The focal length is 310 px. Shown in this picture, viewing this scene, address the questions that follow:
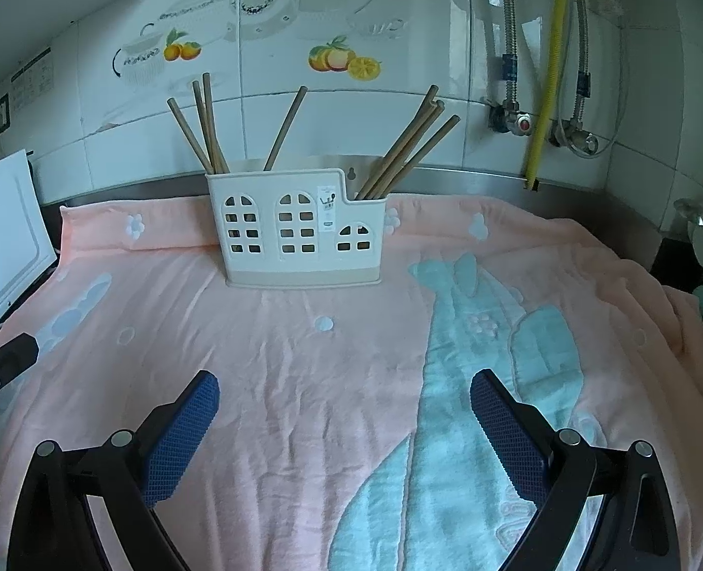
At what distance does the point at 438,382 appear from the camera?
25.7 centimetres

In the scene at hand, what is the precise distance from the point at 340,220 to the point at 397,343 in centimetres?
14.1

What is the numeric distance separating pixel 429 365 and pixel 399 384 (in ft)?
0.120

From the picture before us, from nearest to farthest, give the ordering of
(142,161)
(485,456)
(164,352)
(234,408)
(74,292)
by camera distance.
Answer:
(485,456)
(234,408)
(164,352)
(74,292)
(142,161)

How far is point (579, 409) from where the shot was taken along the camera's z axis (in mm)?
213

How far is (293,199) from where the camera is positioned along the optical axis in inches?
12.05

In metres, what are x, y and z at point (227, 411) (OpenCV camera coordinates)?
(-0.100, 0.102, 0.226)

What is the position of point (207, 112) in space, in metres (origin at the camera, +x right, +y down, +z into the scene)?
(-0.149, -0.181, 0.265)

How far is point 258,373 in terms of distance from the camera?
26.1cm

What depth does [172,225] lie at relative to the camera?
42.9 cm

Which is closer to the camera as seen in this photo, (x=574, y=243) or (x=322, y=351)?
(x=322, y=351)

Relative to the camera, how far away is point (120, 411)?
0.678 feet

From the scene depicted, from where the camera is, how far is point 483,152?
1.403ft

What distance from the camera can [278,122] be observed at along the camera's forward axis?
0.399 m

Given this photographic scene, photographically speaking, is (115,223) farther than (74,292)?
Yes

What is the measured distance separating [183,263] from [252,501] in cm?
35.0

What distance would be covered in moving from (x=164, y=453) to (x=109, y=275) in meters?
0.477

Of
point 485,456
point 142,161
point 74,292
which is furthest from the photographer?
point 142,161

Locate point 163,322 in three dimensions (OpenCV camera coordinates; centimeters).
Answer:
(-21.3, 4.3, 30.8)

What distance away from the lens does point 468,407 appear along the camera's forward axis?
9.10 inches

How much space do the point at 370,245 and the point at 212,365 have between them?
0.693 ft

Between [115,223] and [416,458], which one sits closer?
[416,458]

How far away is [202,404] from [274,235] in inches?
10.55
